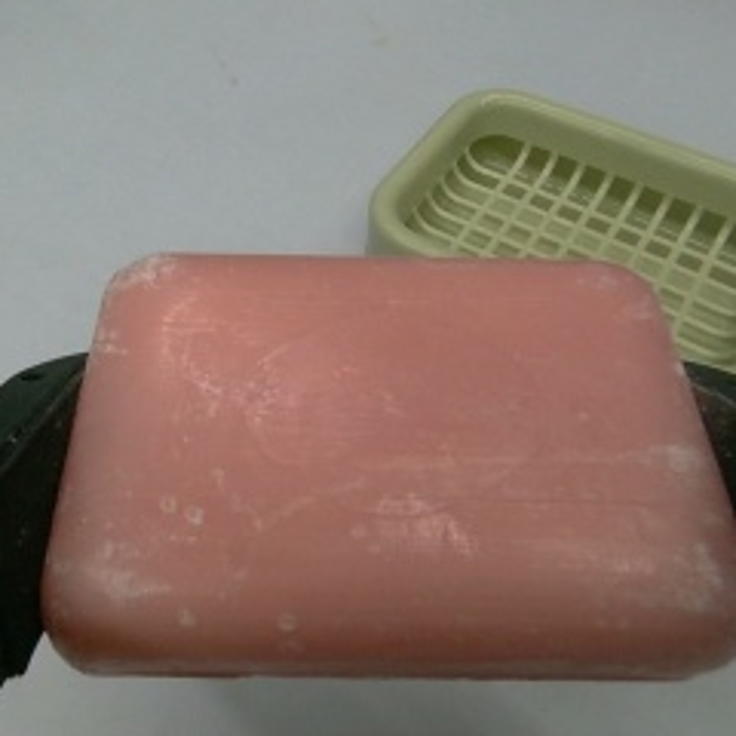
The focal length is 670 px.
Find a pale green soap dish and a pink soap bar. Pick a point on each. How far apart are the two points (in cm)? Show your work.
Pale green soap dish: at (529, 179), depth ≈ 24.0 cm
Pink soap bar: at (394, 489), depth ≈ 7.3 cm
Difference in the image plane ≈ 10.7 cm
Depth difference = 24.0 − 7.3 = 16.7 cm
Total distance = √(difference in the image plane² + depth difference²) = √(10.7² + 16.7²) = 19.8 cm
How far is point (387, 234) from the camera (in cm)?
19.6
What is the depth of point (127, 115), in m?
0.285
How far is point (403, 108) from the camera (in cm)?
27.8
